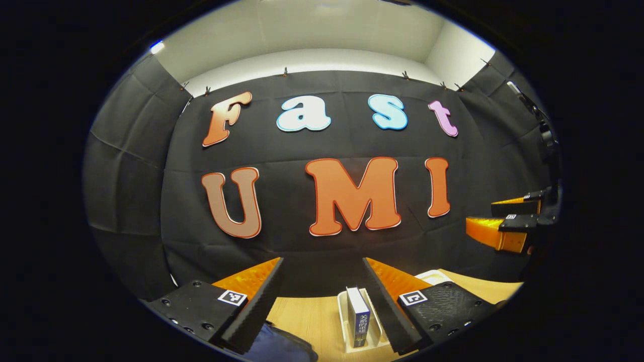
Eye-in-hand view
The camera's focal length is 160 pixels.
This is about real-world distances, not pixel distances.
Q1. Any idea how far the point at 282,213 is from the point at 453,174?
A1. 81.5 centimetres

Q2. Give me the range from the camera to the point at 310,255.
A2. 57.3 centimetres

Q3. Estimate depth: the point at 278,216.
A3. 57.7 centimetres

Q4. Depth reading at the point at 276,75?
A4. 63.8 centimetres

